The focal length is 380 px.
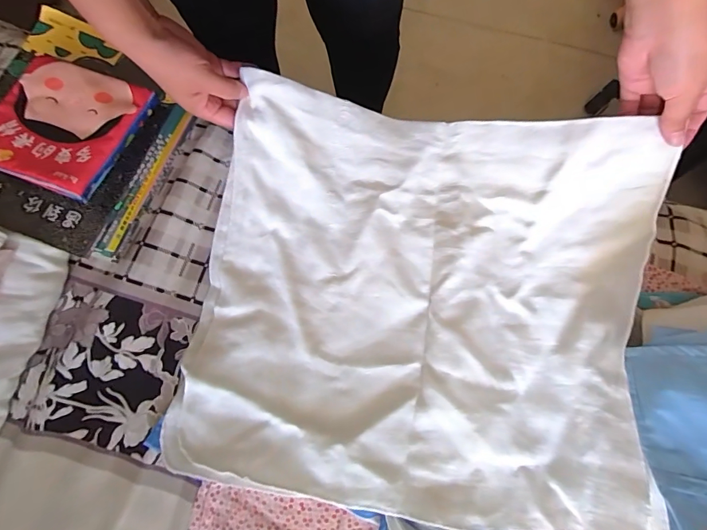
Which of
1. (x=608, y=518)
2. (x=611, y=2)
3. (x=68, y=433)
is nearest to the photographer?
(x=608, y=518)

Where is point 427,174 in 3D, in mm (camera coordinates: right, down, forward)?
(83, -102, 420)

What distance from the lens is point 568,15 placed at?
112.5 centimetres

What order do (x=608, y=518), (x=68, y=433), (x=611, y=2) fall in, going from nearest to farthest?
(x=608, y=518), (x=68, y=433), (x=611, y=2)

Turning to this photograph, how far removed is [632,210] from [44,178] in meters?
0.573

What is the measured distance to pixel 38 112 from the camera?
1.320 feet

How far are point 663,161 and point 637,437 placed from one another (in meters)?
0.249

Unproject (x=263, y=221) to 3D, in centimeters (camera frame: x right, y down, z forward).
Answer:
(-9.6, -4.8, 40.8)

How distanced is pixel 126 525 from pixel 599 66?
142.0 centimetres

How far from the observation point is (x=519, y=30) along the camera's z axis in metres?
1.159

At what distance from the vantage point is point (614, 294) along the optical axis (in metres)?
0.359

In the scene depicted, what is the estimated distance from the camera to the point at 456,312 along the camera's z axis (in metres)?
0.381

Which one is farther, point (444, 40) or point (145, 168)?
point (444, 40)

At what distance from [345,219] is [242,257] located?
0.118m

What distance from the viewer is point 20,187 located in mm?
415

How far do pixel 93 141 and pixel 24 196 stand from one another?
10.5 centimetres

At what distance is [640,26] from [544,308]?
0.257 meters

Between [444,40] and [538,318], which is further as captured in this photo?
[444,40]

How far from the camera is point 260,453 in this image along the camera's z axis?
35.1cm

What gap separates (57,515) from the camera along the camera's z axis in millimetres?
366

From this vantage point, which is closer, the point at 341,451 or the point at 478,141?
the point at 341,451

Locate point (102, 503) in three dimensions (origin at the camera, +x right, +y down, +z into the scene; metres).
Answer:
(-0.233, 0.221, 0.369)

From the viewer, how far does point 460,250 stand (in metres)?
0.387
